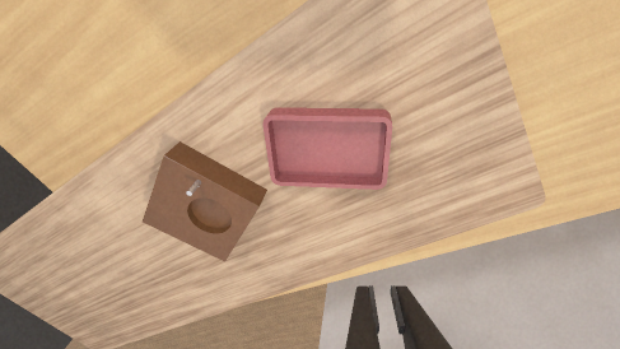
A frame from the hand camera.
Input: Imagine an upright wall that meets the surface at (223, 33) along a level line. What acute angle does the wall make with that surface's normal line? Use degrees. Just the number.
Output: 0
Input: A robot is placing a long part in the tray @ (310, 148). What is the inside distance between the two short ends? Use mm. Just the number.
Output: 90
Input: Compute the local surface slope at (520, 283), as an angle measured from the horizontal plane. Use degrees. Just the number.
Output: 90
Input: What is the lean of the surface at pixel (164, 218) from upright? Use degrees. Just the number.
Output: 90
